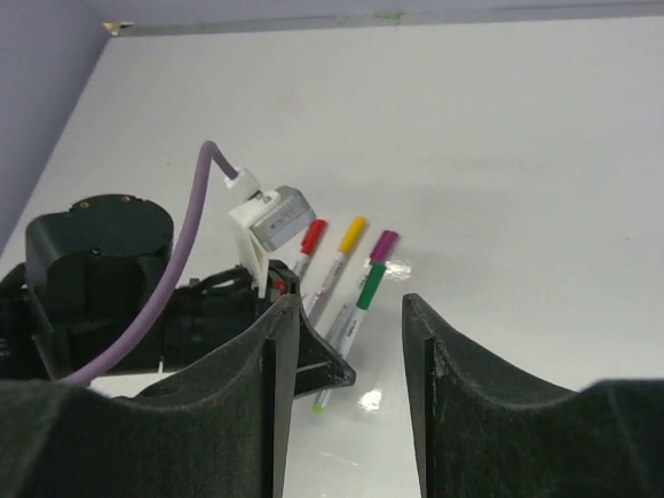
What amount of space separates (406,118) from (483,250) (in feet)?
0.584

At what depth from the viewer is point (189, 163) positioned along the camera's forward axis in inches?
23.16

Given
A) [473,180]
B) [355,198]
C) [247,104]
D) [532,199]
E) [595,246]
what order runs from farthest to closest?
1. [247,104]
2. [355,198]
3. [473,180]
4. [532,199]
5. [595,246]

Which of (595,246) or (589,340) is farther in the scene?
(595,246)

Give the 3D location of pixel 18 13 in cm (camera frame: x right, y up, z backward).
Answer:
(-44.7, 33.7, -66.3)

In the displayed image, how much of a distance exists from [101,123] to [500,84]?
1.852 feet

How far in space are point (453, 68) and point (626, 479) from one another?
53.2cm

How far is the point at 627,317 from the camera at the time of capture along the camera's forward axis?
353 millimetres

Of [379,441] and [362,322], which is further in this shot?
[362,322]

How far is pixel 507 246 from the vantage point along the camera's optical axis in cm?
40.9

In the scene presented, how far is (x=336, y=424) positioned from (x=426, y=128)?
31.6cm

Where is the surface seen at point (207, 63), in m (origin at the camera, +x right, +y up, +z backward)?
(-0.176, 0.264, -0.648)

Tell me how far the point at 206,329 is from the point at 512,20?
46.5cm

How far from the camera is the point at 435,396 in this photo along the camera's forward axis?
3.30 inches

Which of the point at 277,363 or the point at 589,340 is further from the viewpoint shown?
the point at 589,340

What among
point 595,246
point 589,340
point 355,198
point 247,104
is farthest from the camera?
point 247,104

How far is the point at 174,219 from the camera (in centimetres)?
56.3

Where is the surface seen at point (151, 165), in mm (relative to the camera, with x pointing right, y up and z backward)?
(-241, 112, -612)

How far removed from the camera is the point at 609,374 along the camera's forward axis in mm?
344

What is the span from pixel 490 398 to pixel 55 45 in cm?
86.1

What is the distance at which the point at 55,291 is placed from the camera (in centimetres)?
23.7

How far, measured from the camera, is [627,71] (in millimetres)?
428

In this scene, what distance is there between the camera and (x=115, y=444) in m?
0.042
